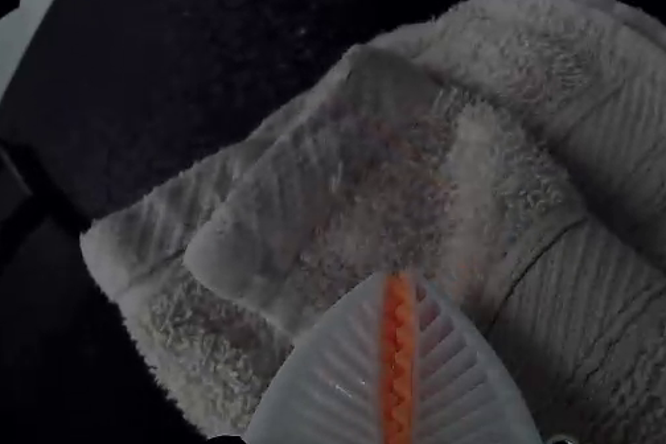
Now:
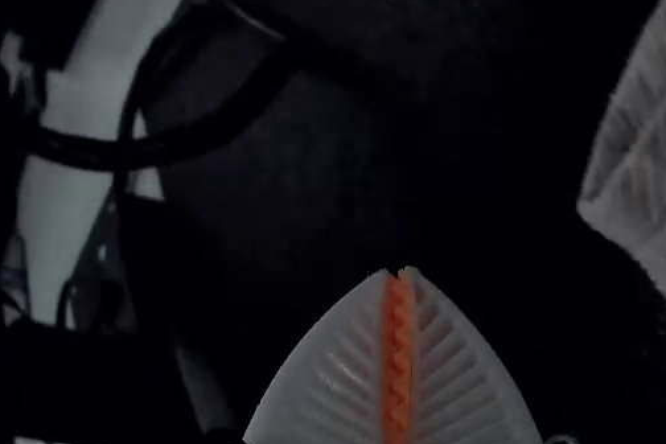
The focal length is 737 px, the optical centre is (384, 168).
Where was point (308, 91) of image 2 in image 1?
[46, 240]
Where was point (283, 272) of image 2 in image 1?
[32, 400]
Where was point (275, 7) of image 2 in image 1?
[33, 154]
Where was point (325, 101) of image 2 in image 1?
[55, 250]
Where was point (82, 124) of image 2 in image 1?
out of view
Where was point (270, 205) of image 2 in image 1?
[23, 339]
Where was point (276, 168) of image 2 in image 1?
[27, 307]
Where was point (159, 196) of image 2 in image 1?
out of view
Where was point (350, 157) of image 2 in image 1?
[69, 306]
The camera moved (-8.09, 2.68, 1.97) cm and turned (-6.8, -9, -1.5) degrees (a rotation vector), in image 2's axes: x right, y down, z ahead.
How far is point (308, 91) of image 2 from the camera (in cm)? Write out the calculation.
Same point in image 1: (46, 240)
Lens distortion: too large to triangulate
Depth by eye ~ 33.2 cm
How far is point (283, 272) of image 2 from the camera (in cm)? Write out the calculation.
Same point in image 1: (32, 400)
Lens distortion: too large to triangulate
Depth by eye ~ 31.8 cm
